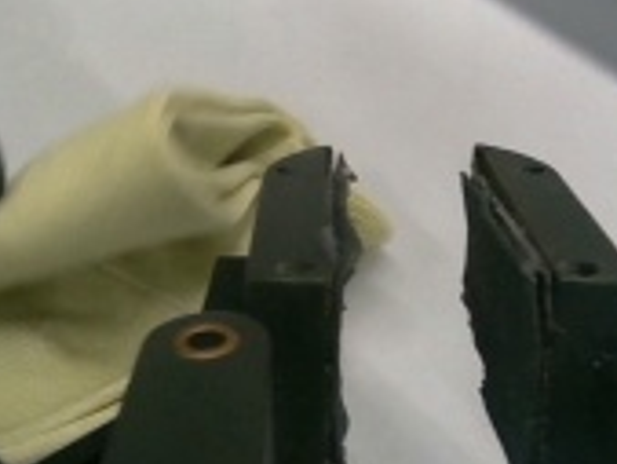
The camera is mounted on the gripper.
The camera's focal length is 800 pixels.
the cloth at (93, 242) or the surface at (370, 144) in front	the cloth at (93, 242)
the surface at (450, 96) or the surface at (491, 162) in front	the surface at (491, 162)
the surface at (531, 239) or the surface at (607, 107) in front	the surface at (531, 239)
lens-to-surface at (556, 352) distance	0.076 m
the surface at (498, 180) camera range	0.093 m
